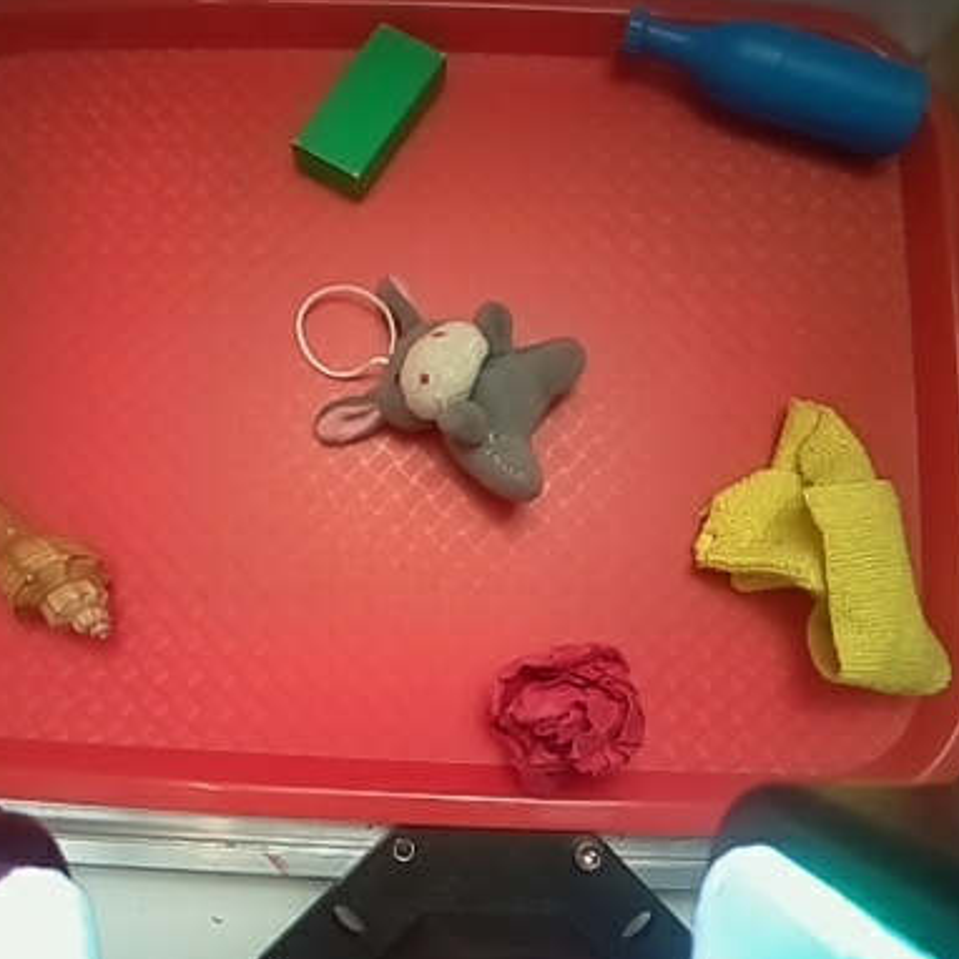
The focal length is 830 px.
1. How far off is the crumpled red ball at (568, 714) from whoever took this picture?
25.3 centimetres
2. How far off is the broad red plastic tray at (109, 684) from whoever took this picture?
28.6 centimetres
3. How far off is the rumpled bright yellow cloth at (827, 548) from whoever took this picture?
25.0 centimetres
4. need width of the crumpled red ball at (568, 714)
4.5 centimetres
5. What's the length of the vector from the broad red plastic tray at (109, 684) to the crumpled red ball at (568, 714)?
15.5 centimetres
